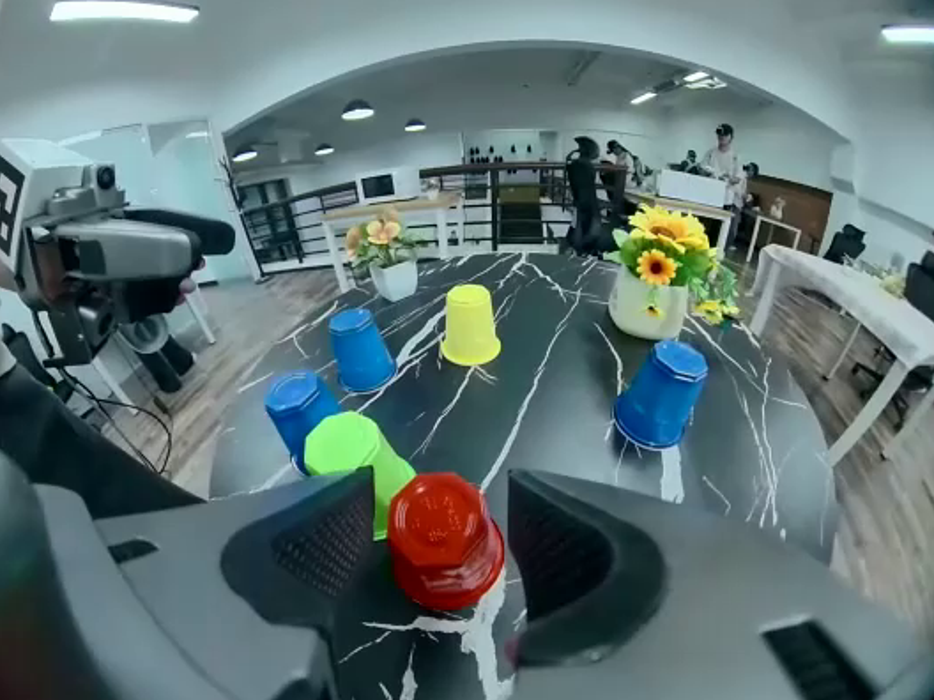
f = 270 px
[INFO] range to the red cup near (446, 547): 9.9 centimetres.
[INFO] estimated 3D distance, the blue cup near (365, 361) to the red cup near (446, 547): 21.5 centimetres.
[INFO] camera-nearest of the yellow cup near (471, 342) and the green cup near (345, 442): The green cup.
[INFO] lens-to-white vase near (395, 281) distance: 46.1 centimetres.
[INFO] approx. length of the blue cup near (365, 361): 9.1 centimetres.
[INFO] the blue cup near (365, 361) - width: 5.3 centimetres.
